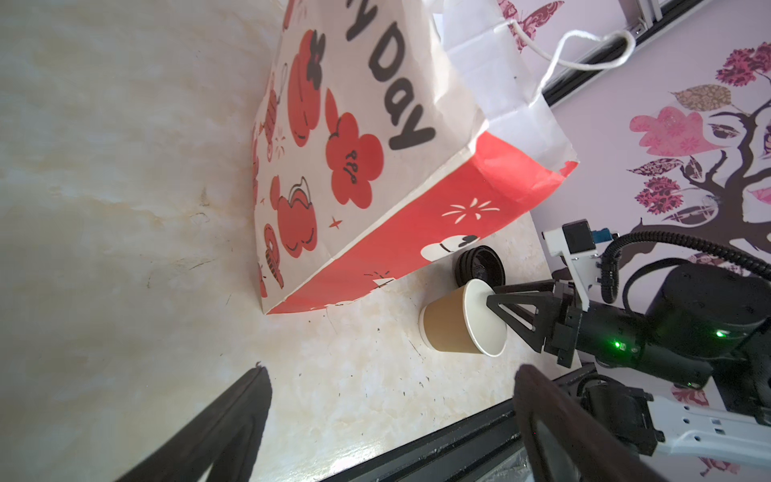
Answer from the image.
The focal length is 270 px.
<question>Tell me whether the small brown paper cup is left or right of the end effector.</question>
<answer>Right, that's it.</answer>
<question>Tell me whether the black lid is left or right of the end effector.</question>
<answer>Right, that's it.</answer>
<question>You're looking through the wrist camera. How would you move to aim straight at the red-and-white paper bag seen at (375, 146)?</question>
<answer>Go 0.5cm left and 6.6cm up.</answer>
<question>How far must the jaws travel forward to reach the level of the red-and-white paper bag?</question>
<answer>Approximately 5.5cm.</answer>
